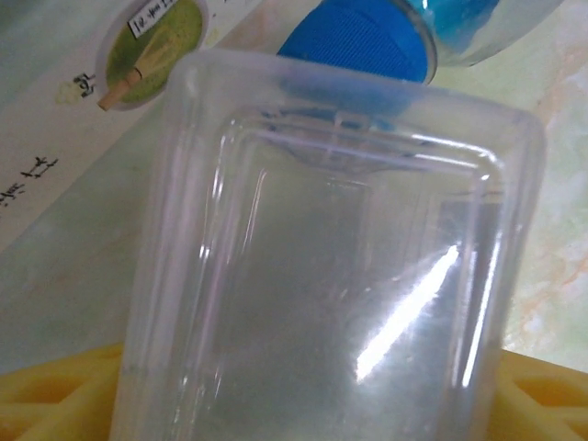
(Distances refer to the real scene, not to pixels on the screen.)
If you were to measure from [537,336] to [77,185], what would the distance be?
14.7 centimetres

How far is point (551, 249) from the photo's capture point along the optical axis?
11.5 cm

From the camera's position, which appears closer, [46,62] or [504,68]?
[46,62]

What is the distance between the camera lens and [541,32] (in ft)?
0.39

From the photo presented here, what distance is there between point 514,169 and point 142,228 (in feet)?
0.39

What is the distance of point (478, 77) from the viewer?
0.381 feet

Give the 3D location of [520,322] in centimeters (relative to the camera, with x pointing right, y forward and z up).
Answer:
(7.2, 11.3, -3.2)

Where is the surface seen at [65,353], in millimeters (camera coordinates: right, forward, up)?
(-64, 99, -37)

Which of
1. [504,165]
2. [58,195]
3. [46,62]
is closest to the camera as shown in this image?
[46,62]

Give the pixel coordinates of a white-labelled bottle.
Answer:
(484, 29)

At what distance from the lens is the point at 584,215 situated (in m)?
0.12

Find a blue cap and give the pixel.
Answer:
(355,40)

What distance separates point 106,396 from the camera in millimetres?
70

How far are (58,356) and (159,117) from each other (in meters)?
0.07

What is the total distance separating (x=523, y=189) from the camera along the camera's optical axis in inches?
4.56

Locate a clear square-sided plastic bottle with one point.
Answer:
(339, 277)

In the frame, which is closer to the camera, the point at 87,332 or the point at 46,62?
the point at 46,62

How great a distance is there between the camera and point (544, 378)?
7.1 centimetres

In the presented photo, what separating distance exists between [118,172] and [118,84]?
3.5cm

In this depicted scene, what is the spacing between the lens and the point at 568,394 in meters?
0.07
